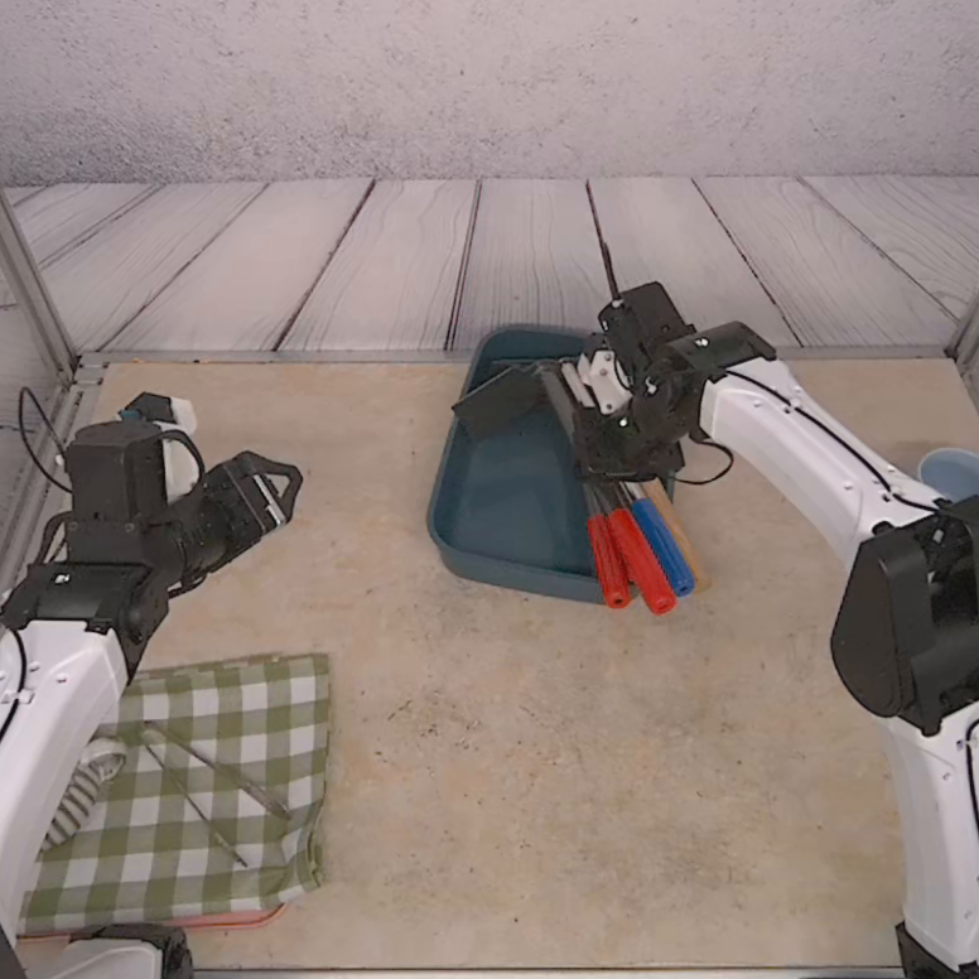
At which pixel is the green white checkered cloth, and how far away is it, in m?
(215, 813), 0.859 m
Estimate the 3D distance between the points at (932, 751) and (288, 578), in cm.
64.7
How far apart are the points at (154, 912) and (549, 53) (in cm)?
87.5
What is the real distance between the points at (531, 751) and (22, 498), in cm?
68.7
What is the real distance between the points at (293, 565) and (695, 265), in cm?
60.0
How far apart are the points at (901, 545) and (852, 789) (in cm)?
42.0
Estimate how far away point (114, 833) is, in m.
0.850
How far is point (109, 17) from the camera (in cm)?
93.4
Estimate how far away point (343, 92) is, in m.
1.001
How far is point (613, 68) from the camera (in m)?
0.979
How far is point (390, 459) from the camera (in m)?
1.136
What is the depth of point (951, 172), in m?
1.075
